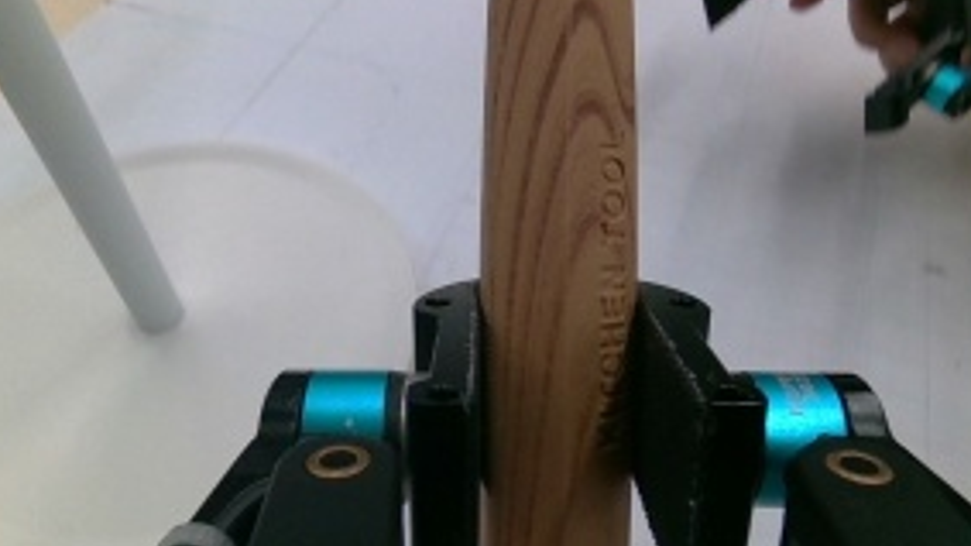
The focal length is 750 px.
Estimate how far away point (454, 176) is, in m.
0.371
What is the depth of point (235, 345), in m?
0.293
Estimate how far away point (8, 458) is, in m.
0.261
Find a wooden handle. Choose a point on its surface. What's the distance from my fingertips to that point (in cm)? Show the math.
Where the fingertips would meet: at (547, 362), depth ≈ 11.4 cm
Wooden handle: at (557, 286), depth ≈ 7.8 cm
Forward = object depth - fingertip depth = 7.8 - 11.4 = -3.6 cm
Right of the fingertips ≈ -0.2 cm
Down from the fingertips ≈ -1.0 cm
Straight-line distance = sqrt(forward^2 + right^2 + down^2) = sqrt((-3.6)^2 + (-0.2)^2 + (-1.0)^2) = 3.7 cm
